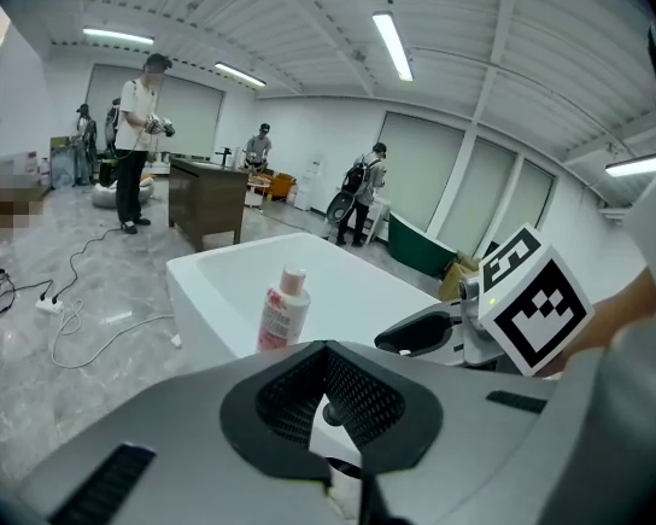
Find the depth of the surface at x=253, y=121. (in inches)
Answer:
168.5 inches
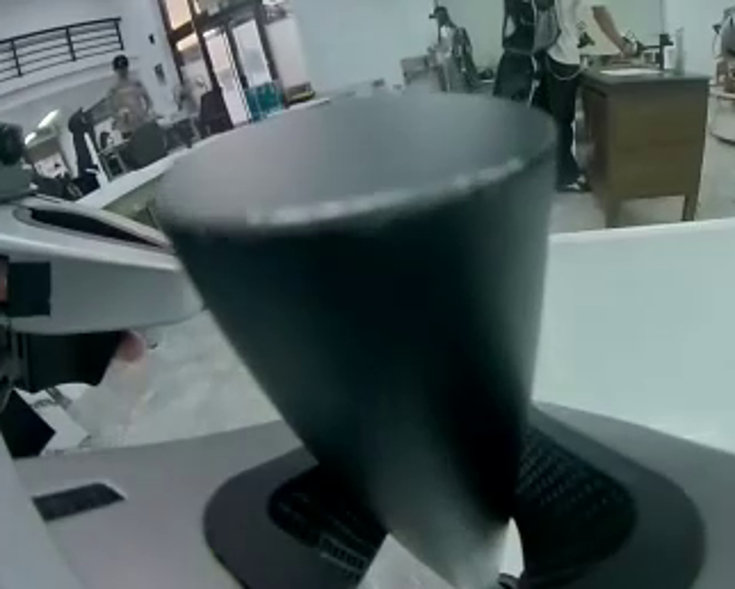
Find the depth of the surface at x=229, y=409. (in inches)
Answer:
54.8 inches
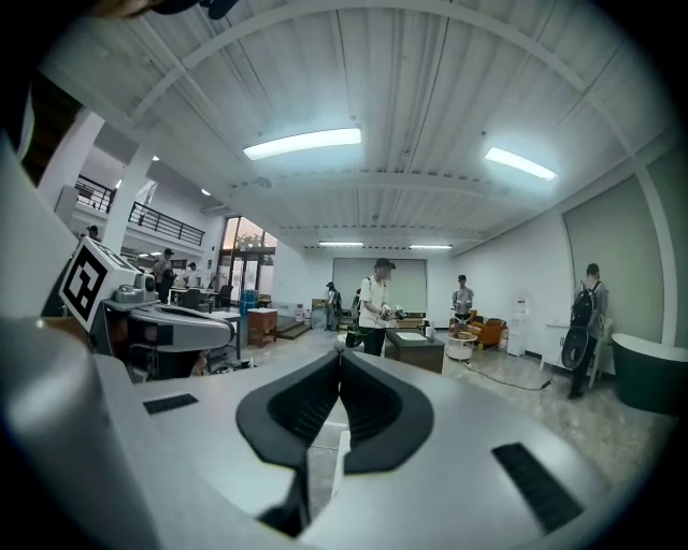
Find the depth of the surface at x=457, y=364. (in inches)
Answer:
92.2 inches
